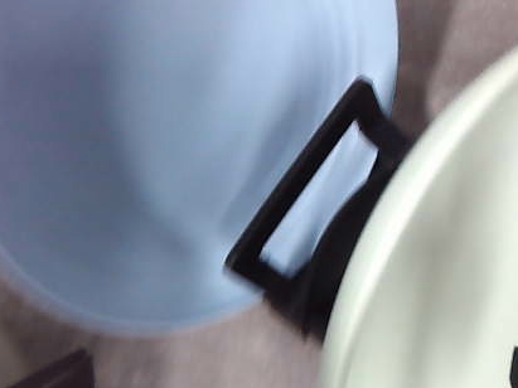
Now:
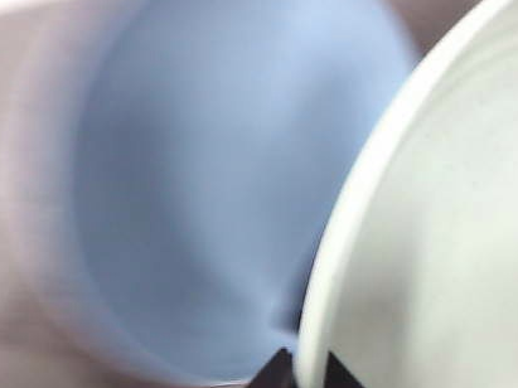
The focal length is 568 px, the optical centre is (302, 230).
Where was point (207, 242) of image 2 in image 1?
[144, 171]
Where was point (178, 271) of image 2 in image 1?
[109, 201]
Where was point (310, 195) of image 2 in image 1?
[263, 127]
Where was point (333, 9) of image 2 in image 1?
out of view
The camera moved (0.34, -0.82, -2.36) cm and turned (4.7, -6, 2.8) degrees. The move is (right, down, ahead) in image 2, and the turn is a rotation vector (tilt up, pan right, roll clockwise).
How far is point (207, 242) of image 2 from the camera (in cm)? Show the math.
Match in image 1: (144, 171)
Lens distortion: small
With the camera's turn undone = (144, 171) rotated by (-4.7, 6, -2.8) degrees = (206, 225)
Shift in y = 225 - 242 = -17 px
Pixels from centre = 225 - 230 = -5 px
Depth = (focal length * move down - pixels from centre * move ahead) / shift = (568 * (-0.82) - (-5) * (-2.36)) / (-17) = (-465.76 - 11.8) / (-17) = -477.56 / (-17) = 28.1 cm
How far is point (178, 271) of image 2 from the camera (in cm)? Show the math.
Match in image 1: (109, 201)
Lens distortion: small
With the camera's turn undone = (109, 201) rotated by (-4.7, 6, -2.8) degrees = (173, 256)
Shift in y = 256 - 271 = -15 px
Pixels from centre = 256 - 230 = 26 px
Depth = (focal length * move down - pixels from centre * move ahead) / shift = (568 * (-0.82) - 26 * (-2.36)) / (-15) = (-465.76 - (-61.36)) / (-15) = -404.4 / (-15) = 27.0 cm
